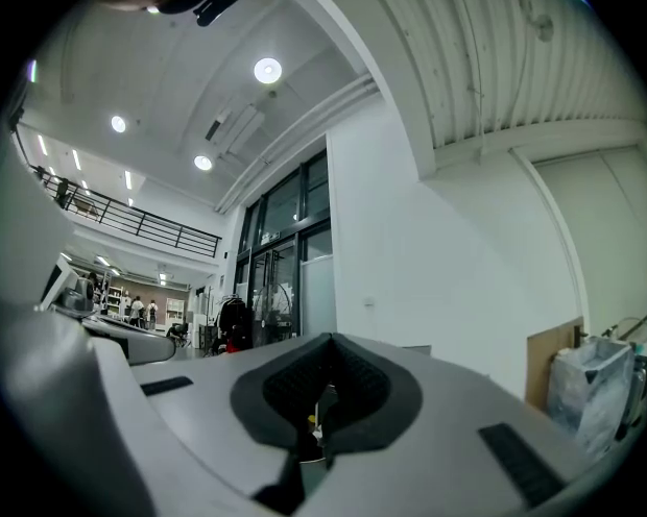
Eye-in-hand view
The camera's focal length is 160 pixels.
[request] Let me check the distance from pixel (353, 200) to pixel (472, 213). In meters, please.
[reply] Roughly 1.298 meters.
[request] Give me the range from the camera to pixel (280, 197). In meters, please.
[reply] About 3.853 meters.
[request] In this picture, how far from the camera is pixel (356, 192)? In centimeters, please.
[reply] Roughly 187.1 centimeters.
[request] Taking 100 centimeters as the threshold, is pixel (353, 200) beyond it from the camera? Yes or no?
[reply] yes
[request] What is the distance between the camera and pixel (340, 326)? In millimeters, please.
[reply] Around 1579 millimeters.
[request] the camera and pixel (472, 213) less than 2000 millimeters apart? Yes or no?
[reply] yes
